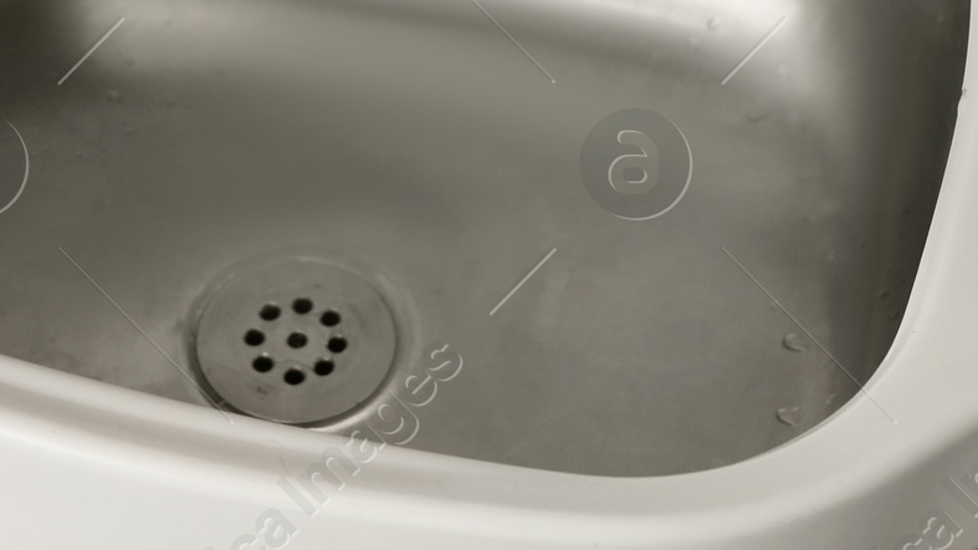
How far is the drain strainer from where the picture was taken, in metres? Digits only.
0.922
gripper aperture needed for the drain strainer, in metres? Digits only.
0.063
